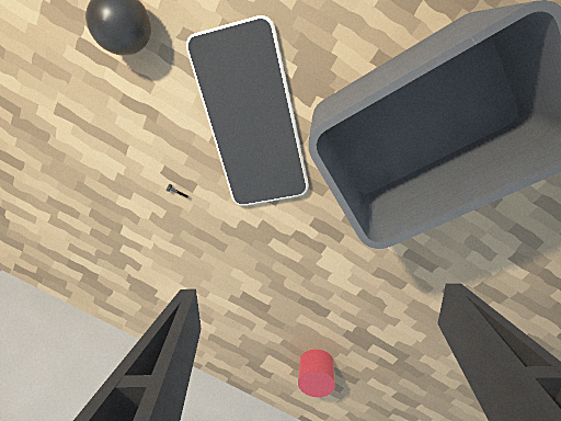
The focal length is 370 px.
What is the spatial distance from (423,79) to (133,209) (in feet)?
0.905

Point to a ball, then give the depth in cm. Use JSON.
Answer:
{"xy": [118, 25], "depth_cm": 24.9}

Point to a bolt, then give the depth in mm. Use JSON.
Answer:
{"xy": [170, 188], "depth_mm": 335}

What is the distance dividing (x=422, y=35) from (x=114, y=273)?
14.03 inches

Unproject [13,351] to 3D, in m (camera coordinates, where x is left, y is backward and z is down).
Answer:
(0.399, -0.558, 0.211)

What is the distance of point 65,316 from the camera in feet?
2.111

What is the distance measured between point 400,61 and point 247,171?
14.5cm

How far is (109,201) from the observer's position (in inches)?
13.91

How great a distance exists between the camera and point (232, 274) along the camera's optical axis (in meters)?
0.373

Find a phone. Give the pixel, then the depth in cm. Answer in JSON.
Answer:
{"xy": [249, 110], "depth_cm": 29.5}

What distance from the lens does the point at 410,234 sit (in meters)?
0.238

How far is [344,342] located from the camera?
395 millimetres

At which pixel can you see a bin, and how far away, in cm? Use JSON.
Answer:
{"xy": [445, 124], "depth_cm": 28.9}

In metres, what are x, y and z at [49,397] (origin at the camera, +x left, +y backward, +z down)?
(0.331, -0.535, 0.268)

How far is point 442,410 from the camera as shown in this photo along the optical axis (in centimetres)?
42.1

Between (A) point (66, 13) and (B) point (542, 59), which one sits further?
(A) point (66, 13)

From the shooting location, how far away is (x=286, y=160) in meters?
0.309

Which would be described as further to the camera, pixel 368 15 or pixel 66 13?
pixel 66 13

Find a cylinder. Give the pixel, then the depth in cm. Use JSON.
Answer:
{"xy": [316, 373], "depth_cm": 37.8}

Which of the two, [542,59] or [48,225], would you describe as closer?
[542,59]

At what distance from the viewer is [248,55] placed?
0.278 meters

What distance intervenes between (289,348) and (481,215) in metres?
0.234
